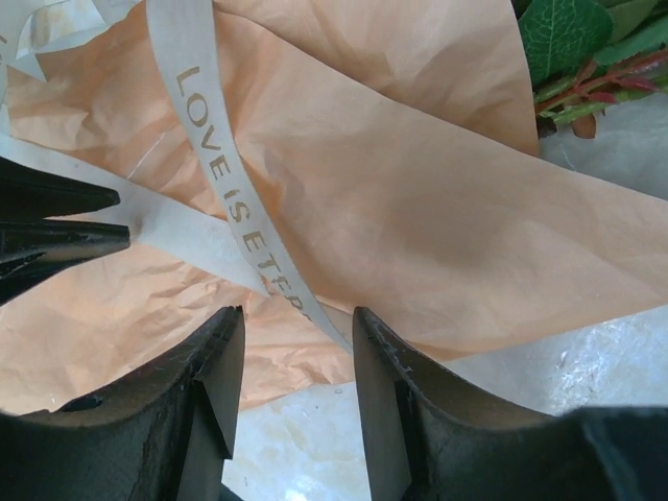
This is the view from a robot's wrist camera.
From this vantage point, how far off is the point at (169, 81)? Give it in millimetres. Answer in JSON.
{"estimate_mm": 158}

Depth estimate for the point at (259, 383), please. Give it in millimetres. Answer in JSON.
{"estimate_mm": 216}

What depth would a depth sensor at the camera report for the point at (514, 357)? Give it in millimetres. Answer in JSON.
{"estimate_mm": 208}

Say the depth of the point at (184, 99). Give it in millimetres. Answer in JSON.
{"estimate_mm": 157}

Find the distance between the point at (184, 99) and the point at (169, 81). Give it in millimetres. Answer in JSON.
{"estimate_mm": 9}

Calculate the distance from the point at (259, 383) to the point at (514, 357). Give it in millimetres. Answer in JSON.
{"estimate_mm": 119}

